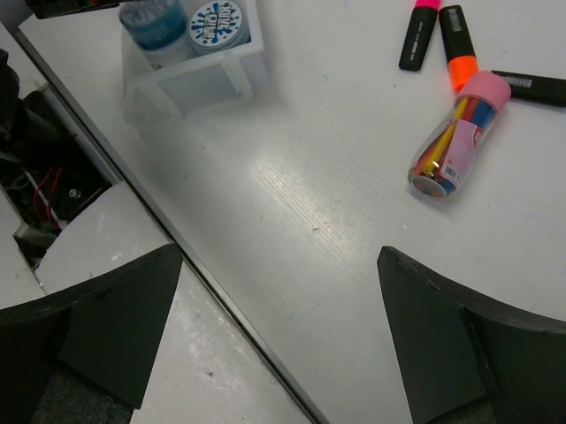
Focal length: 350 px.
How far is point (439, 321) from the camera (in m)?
0.09
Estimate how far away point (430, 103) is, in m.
0.36
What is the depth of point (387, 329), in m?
0.31
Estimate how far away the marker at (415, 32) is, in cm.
39.6
